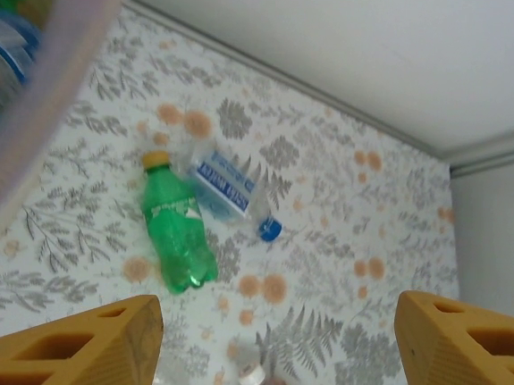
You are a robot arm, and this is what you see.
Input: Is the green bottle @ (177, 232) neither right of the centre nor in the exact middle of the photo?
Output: yes
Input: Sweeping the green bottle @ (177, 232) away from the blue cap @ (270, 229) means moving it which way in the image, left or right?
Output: left
